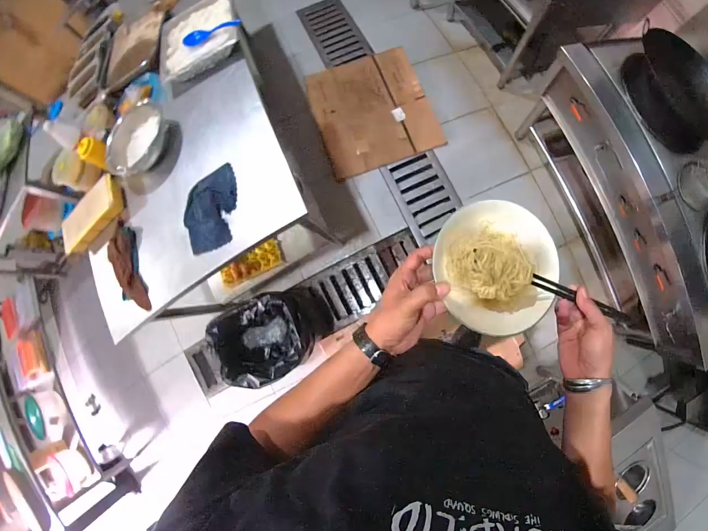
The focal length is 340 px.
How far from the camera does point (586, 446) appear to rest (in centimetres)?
31.4

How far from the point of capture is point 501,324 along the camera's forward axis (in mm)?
413

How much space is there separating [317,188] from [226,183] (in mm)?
792

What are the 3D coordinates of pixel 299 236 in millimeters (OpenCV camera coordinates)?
(-225, -117, 1381)

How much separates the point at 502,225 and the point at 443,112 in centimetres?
123.8

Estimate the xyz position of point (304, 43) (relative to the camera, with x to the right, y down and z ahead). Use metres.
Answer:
(-0.317, -1.131, 1.491)

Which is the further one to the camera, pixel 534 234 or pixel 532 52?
pixel 532 52

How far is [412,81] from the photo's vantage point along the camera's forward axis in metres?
1.48

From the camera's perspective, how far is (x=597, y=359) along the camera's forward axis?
1.068 ft

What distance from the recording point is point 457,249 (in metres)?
0.43

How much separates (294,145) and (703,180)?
5.506 feet

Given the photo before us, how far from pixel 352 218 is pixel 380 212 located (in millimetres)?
124

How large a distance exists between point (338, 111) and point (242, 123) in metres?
0.83

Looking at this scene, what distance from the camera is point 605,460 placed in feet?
0.99

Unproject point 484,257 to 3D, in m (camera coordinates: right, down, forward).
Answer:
(0.149, -0.011, 0.373)

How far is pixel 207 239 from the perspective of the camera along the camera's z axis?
0.75 meters

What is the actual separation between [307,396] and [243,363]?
2.875 ft

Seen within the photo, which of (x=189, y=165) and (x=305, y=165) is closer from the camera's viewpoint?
(x=189, y=165)

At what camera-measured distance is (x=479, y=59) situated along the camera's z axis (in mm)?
1432

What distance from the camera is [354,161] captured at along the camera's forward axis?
148.6 centimetres

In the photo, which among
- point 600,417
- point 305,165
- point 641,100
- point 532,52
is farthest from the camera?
point 305,165

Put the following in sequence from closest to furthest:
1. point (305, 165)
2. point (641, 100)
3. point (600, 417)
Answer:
point (600, 417) → point (641, 100) → point (305, 165)

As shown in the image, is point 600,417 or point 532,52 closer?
point 600,417
